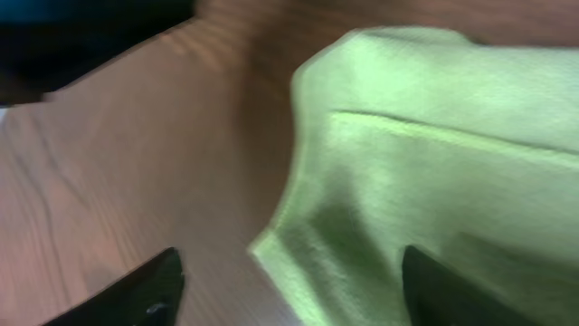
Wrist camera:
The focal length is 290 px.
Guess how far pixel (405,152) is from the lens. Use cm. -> Pixel (405,152) lies at roughly 11.7 centimetres from the camera.
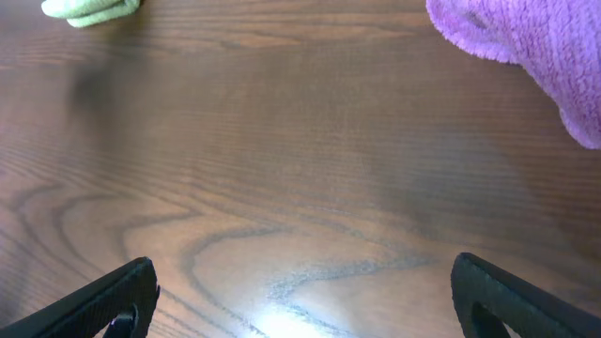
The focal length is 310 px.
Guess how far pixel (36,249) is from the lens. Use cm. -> Pixel (36,249) lies at roughly 34.7 centimetres from the camera.
